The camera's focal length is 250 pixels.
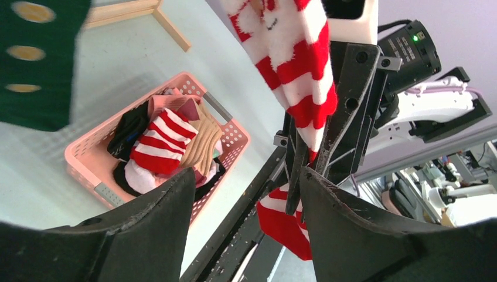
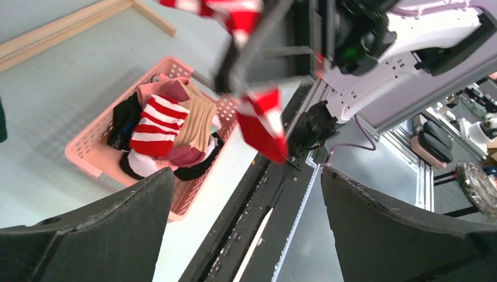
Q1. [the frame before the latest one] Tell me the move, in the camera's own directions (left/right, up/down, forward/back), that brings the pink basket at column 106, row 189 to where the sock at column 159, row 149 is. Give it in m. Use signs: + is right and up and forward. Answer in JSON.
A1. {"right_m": 0.048, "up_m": 0.052, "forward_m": 0.071}

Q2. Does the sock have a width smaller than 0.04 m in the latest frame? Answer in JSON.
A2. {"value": false}

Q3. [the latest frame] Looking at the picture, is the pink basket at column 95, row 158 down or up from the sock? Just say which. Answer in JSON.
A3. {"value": "down"}

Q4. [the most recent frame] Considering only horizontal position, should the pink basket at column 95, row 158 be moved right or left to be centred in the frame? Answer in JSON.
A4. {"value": "right"}

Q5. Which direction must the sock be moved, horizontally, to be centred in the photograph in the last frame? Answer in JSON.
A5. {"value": "right"}

